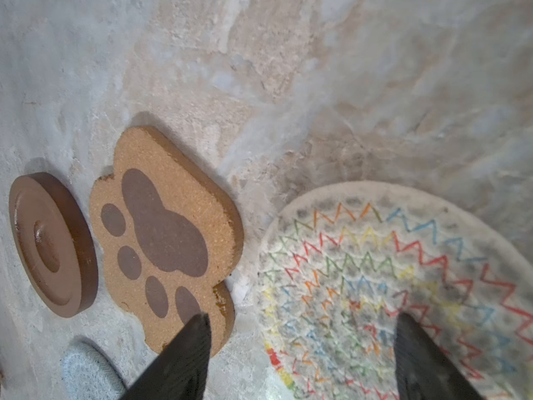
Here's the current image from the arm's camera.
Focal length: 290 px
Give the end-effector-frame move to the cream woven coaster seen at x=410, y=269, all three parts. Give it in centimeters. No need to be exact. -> right by 4; up by 2; forward by 1
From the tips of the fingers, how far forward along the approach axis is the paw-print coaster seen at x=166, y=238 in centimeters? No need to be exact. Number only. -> 6
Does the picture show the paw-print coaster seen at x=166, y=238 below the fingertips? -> no
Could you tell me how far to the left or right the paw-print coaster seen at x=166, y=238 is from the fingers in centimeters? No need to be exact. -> left by 7
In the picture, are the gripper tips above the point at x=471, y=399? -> yes
